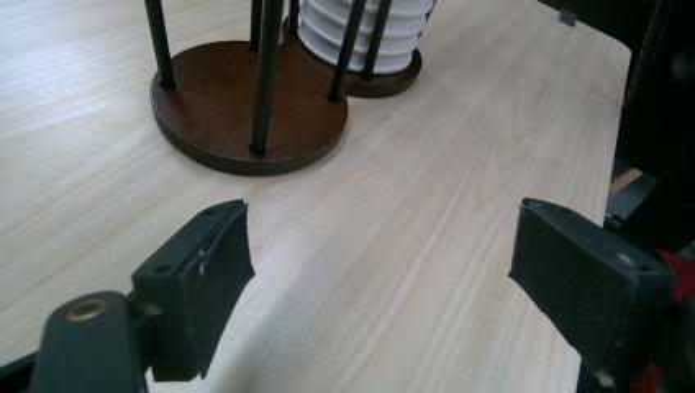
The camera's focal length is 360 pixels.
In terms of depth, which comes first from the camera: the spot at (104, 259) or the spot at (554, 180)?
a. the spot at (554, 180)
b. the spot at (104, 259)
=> b.
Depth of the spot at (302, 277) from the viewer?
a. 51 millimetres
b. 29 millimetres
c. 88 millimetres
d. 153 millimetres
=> d.
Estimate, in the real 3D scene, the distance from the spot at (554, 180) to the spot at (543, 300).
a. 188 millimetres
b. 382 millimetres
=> a.
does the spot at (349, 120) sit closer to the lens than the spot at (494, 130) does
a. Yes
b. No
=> a.
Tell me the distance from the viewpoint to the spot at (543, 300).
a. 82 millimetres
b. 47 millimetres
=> a.
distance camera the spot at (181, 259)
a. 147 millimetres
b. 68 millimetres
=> b.
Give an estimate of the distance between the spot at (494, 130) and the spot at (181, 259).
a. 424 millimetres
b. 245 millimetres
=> b.
